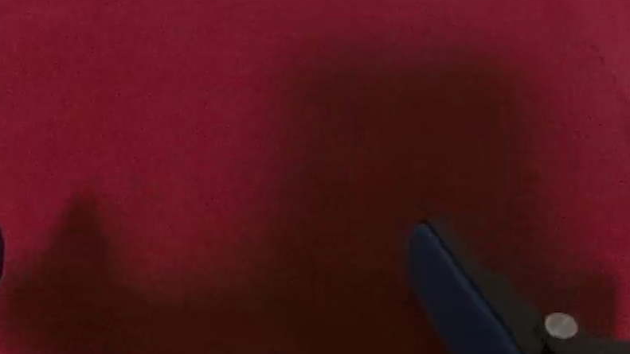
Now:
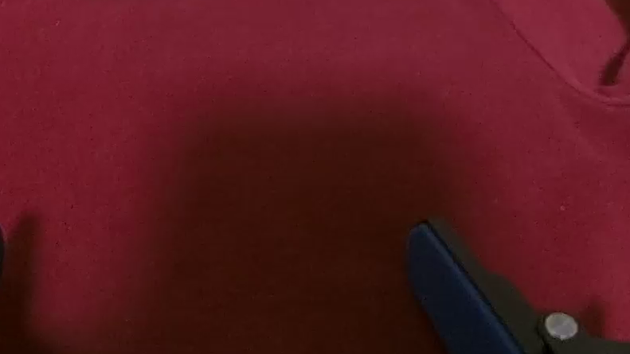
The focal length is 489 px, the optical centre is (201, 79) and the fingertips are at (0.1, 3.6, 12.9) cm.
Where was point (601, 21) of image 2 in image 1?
out of view
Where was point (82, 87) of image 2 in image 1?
[151, 65]
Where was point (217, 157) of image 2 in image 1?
[273, 145]
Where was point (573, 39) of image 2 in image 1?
out of view
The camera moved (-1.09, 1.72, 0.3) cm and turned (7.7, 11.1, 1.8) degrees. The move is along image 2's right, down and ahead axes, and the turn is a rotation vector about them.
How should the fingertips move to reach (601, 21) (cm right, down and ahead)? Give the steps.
Same point in image 1: out of view, so can't triangulate
Depth ≈ 16.9 cm
Right of the camera ≈ 18.5 cm
Down from the camera ≈ -2.7 cm
Offset = (right, down, depth) - fingertips = (18.5, -2.7, 16.9) - (0.1, 3.6, 12.9) = (18.4, -6.3, 4.0) cm
If I closed now, would that point be between the fingertips? no
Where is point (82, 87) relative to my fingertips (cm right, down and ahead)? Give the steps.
Same point in image 1: (151, 65)
Lens distortion: small
With the camera's turn undone = (151, 65) rotated by (-7.7, -11.1, -1.8) degrees = (52, 135)
Shift in y = 135 - 87 = 48 px
Pixels from centre = 135 - 79 = 56 px
Depth = (focal length × move down - pixels from centre × move ahead) / shift = (489 × 1.72 - 56 × 0.3) / 48 = (841.08 - 16.8) / 48 = 824.28 / 48 = 17.2 cm
Right of the camera = (x - centre x) × depth / focal length = (82 - 201) × 17.2 / 489 = -4.2 cm
Down from the camera = (y - centre y) × depth / focal length = (87 - 79) × 17.2 / 489 = 0.3 cm
Offset = (right, down, depth) - fingertips = (-4.2, 0.3, 17.2) - (0.1, 3.6, 12.9) = (-4.3, -3.3, 4.3) cm
If I closed now, would that point be between the fingertips? no
